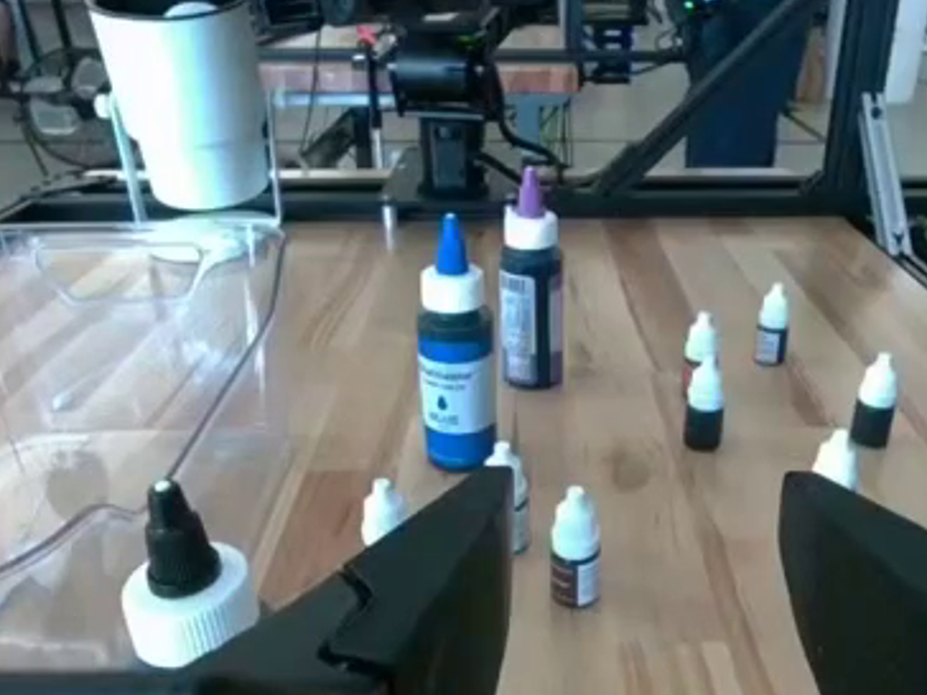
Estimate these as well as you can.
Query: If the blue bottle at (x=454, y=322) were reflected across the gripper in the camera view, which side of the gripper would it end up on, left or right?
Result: right
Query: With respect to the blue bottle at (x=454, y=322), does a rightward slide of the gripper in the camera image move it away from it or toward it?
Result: away from it
